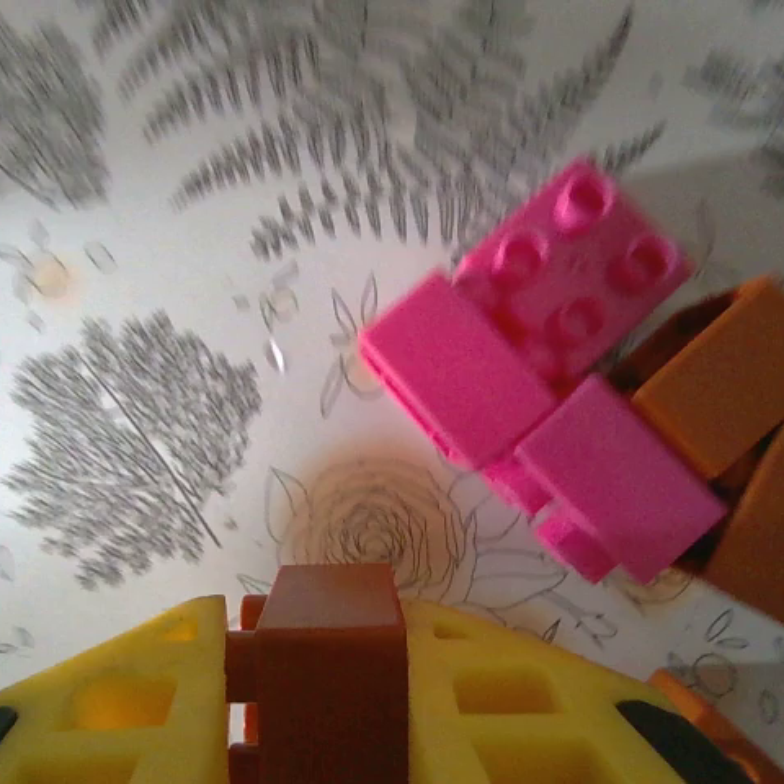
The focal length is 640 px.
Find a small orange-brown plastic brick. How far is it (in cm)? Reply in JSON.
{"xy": [750, 368], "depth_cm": 10.6}
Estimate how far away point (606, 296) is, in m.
0.119
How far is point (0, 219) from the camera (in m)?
0.153
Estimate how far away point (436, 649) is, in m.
0.074
